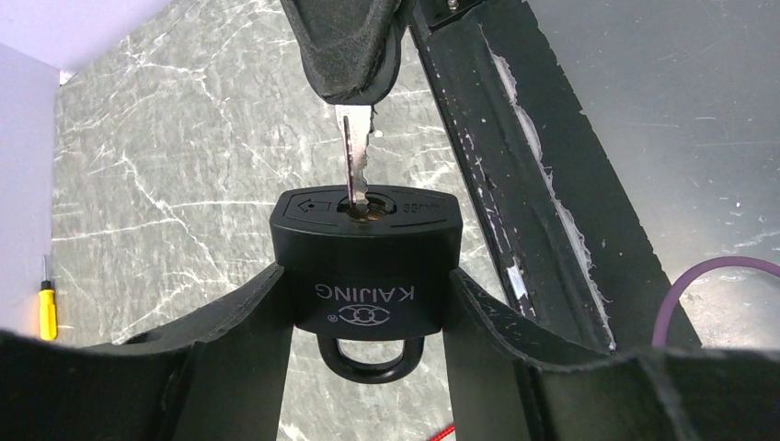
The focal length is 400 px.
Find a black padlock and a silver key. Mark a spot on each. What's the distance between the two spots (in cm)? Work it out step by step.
Black padlock: at (369, 264), depth ≈ 11.5 cm
Silver key: at (353, 115), depth ≈ 10.7 cm
Offset in the image plane ≈ 4.1 cm
Depth offset = 11.5 - 10.7 = 0.8 cm
Straight-line distance = sqrt(offset in the image plane^2 + depth offset^2) = sqrt(4.1^2 + 0.8^2) = 4.2 cm
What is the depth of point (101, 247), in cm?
62.6
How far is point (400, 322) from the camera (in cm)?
13.0
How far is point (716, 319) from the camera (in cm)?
29.6
